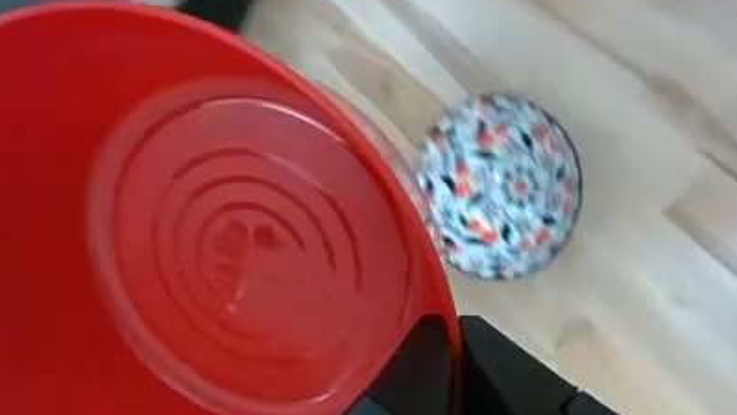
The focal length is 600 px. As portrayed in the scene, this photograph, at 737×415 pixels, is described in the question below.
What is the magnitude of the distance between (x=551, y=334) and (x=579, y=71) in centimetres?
18.8

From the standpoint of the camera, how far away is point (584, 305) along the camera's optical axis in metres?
0.412

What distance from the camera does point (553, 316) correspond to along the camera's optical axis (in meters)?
0.427

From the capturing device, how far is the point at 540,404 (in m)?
0.069

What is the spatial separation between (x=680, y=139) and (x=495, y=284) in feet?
0.543

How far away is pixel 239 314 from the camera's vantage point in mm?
157

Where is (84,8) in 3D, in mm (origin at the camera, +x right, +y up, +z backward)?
(-50, 35, -112)

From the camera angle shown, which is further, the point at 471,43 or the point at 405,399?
the point at 471,43

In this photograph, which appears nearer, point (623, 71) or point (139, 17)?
point (139, 17)

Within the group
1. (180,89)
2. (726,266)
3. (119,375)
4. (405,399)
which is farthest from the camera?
(726,266)

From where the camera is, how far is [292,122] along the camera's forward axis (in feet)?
0.449

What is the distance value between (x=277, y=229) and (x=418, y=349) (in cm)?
6.8

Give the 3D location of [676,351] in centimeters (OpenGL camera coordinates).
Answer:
(20.2, -9.4, -37.5)

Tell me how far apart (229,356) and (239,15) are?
50.0cm

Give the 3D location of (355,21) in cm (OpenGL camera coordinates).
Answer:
(-1.0, 15.8, -52.4)

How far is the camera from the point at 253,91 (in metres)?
0.136

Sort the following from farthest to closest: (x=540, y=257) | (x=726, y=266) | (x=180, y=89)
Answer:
(x=540, y=257) > (x=726, y=266) > (x=180, y=89)

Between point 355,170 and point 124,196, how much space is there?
0.061 metres

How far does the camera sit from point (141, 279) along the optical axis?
160 millimetres

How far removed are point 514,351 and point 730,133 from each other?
1.113 feet

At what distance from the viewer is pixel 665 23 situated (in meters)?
0.373

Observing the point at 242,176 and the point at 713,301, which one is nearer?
the point at 242,176

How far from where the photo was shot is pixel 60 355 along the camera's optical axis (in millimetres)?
156
